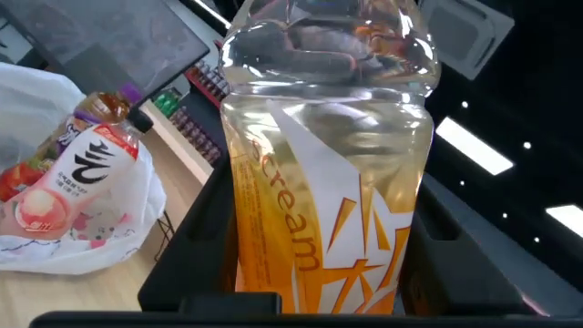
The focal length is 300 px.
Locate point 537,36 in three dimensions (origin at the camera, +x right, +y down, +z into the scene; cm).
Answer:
(175.5, -91.2, 214.6)

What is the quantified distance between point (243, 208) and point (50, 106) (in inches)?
20.71

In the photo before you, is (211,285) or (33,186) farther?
(33,186)

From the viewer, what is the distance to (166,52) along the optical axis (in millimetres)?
706

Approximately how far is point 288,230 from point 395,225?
0.097 ft

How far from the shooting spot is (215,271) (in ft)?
0.24

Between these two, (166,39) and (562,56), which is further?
(562,56)

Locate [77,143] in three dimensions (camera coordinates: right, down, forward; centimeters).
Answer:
(-24.2, -2.4, 34.0)

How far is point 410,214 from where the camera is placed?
0.09 metres

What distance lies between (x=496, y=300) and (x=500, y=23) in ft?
9.35

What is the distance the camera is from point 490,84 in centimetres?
259.7

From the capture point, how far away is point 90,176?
343 mm

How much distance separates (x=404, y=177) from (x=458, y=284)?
0.03 m

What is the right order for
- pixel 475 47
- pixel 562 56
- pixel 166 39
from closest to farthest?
pixel 166 39 → pixel 562 56 → pixel 475 47

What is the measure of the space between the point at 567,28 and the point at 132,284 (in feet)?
9.25

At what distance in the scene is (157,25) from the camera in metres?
0.71

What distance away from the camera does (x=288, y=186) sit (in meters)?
0.08

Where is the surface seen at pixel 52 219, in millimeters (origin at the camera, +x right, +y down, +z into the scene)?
(-275, 63, 345)

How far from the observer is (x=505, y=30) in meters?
2.24

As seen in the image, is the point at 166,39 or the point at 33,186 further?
the point at 166,39

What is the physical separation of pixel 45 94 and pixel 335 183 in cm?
53.0

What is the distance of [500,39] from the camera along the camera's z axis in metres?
2.30

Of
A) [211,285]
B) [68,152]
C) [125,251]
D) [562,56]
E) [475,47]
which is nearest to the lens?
[211,285]
